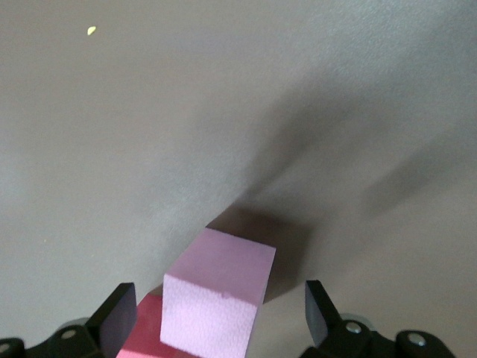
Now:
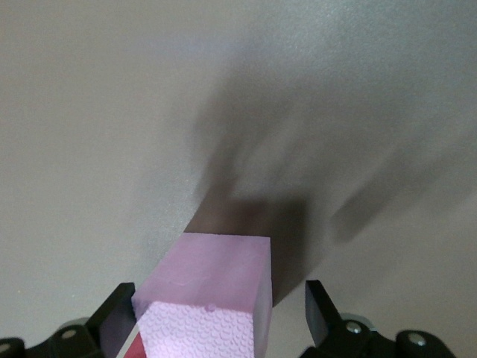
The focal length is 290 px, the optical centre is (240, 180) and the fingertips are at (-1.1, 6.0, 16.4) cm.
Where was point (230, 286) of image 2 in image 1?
[242, 280]
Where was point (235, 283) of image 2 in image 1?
[247, 279]
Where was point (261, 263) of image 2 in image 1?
[267, 268]
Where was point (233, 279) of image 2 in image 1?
[245, 275]
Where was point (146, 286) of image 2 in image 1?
[175, 268]
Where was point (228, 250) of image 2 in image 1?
[242, 251]
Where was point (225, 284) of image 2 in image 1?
[238, 278]
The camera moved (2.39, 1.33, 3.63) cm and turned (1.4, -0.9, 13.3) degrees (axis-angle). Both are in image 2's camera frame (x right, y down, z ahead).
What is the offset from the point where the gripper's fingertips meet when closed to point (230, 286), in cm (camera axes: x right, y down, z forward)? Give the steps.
In image 1: (242, 280)
Lens distortion: small
Without the rotation = (242, 280) rotated by (-1.4, 0.9, -13.3) degrees = (271, 284)
Parallax in x = 271 − 230 = 41 px
Pixels from centre = 271 − 240 = 31 px
Depth = (focal length × move right − pixels from centre × move ahead) ÷ parallax = (290 × 2.39 − 31 × 3.63) ÷ 41 = (693.1 − 112.53) ÷ 41 = 580.57 ÷ 41 = 14.2 cm
Right of the camera = (x − centre x) × depth ÷ focal length = (230 − 240) × 14.2 ÷ 290 = -0.5 cm
Down from the camera = (y − centre y) × depth ÷ focal length = (286 − 180) × 14.2 ÷ 290 = 5.2 cm
From the fingertips = (right, down, depth) − fingertips = (-0.5, 5.2, 14.2) − (-1.1, 6.0, 16.4) = (0.6, -0.8, -2.2) cm
Between the fingers? maybe
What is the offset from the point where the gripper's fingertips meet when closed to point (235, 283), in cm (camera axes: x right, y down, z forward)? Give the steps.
In image 1: (247, 279)
Lens distortion: small
Without the rotation = (247, 279) rotated by (-1.4, 0.9, -13.3) degrees = (275, 282)
Parallax in x = 275 − 235 = 40 px
Pixels from centre = 275 − 240 = 35 px
Depth = (focal length × move right − pixels from centre × move ahead) ÷ parallax = (290 × 2.39 − 35 × 3.63) ÷ 40 = (693.1 − 127.05) ÷ 40 = 566.05 ÷ 40 = 14.2 cm
Right of the camera = (x − centre x) × depth ÷ focal length = (235 − 240) × 14.2 ÷ 290 = -0.2 cm
Down from the camera = (y − centre y) × depth ÷ focal length = (283 − 180) × 14.2 ÷ 290 = 5.0 cm
From the fingertips = (right, down, depth) − fingertips = (-0.2, 5.0, 14.2) − (-1.1, 6.0, 16.4) = (0.9, -1.0, -2.2) cm
Between the fingers? maybe
